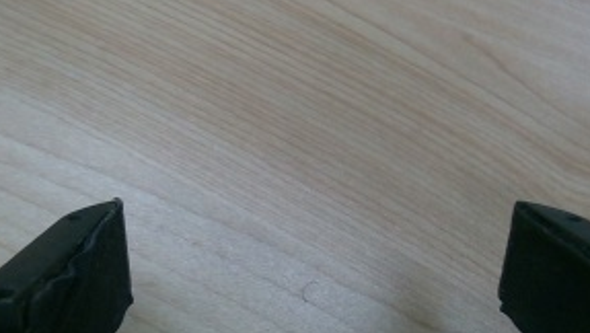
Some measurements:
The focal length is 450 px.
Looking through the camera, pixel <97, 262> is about 7.5 cm away.
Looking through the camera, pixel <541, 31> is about 16.7 cm away.
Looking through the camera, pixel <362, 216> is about 13.0 cm away.
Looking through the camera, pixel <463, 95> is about 15.2 cm away.
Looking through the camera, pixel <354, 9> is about 16.2 cm away.
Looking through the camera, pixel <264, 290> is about 11.8 cm away.
